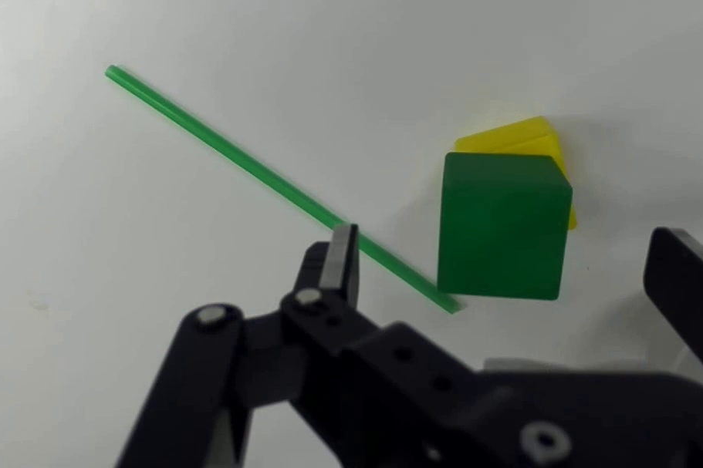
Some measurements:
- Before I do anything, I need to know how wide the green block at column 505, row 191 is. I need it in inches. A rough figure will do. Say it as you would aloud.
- Two inches.
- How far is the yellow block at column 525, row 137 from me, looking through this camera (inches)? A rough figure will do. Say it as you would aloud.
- Ten inches.
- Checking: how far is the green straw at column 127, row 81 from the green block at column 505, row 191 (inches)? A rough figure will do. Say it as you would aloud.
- Nine inches.
